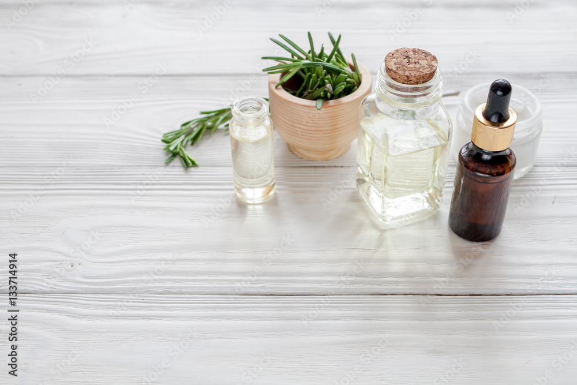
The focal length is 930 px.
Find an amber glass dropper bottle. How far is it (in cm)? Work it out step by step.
Pixel: (484, 169)
Edges: (472, 239), (502, 79)
Apparent span = √((502 − 472)² + (239 − 79)²) = 163 px
Physical span ≈ 9.6 cm
Depth = focal length × physical span ÷ apparent span = 930 × 9.6 ÷ 163 = 54.8 cm
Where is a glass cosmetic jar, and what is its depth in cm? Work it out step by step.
Pixel: (521, 130)
Edges: (460, 109), (539, 135)
Apparent span = √((539 − 460)² + (135 − 109)²) = 83 px
Physical span ≈ 5.6 cm
Depth = focal length × physical span ÷ apparent span = 930 × 5.6 ÷ 83 = 62.7 cm
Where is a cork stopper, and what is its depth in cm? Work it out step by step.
Pixel: (411, 66)
Edges: (385, 64), (437, 66)
Apparent span = √((437 − 385)² + (66 − 64)²) = 52 px
Physical span ≈ 3.0 cm
Depth = focal length × physical span ÷ apparent span = 930 × 3.0 ÷ 52 = 53.7 cm
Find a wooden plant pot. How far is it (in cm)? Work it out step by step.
Pixel: (317, 123)
Edges: (273, 122), (358, 116)
Apparent span = √((358 − 273)² + (122 − 116)²) = 85 px
Physical span ≈ 5.6 cm
Depth = focal length × physical span ÷ apparent span = 930 × 5.6 ÷ 85 = 61.3 cm
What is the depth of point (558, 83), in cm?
68.8
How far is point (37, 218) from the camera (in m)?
0.608
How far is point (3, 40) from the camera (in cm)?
74.2
